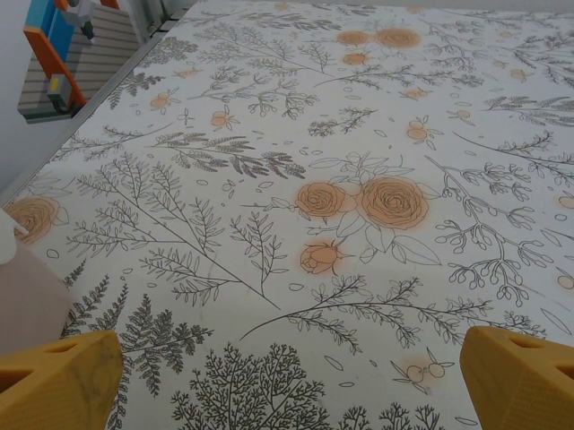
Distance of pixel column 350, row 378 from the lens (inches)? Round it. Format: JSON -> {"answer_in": 6}
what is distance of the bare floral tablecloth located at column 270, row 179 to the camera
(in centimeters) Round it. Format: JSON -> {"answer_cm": 22}
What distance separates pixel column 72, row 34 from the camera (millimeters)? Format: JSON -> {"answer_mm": 338}
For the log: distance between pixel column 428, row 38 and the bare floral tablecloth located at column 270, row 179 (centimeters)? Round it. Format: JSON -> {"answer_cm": 22}
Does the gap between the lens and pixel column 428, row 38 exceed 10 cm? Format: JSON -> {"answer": true}
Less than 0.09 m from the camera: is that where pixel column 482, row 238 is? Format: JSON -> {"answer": false}
